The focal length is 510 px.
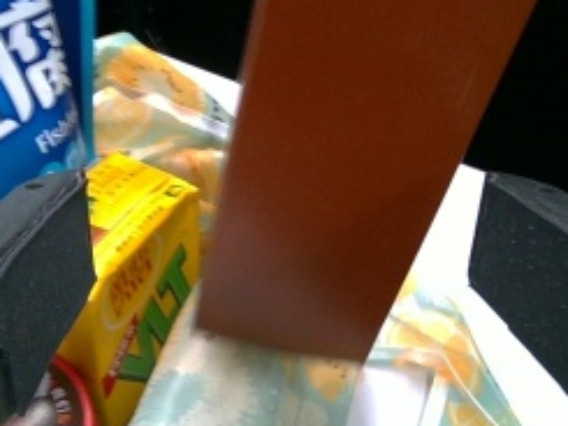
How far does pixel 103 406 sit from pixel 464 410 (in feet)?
0.527

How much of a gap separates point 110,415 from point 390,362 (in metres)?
0.140

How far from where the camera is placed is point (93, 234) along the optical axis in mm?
153

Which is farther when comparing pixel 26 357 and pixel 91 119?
pixel 91 119

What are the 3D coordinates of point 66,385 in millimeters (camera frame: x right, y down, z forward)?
(-67, 53, 150)

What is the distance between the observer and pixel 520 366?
0.882 feet

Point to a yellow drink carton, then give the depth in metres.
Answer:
(137,278), 0.165 metres

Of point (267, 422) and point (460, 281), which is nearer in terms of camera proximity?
point (267, 422)

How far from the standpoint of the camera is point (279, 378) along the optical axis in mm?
152

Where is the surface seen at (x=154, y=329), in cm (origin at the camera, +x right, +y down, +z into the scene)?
(-4.9, 4.4, 18.7)

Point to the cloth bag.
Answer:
(258, 408)

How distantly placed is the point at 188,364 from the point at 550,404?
0.643ft

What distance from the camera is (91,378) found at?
0.159 metres

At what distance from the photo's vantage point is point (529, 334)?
8.9cm

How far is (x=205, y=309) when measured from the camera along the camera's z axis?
0.492 ft

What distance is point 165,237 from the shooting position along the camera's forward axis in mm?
171

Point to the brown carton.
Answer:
(362, 130)

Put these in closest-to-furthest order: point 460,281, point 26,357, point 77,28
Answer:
point 26,357 < point 77,28 < point 460,281

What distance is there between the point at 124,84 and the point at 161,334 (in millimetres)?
112

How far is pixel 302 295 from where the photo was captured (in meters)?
0.146
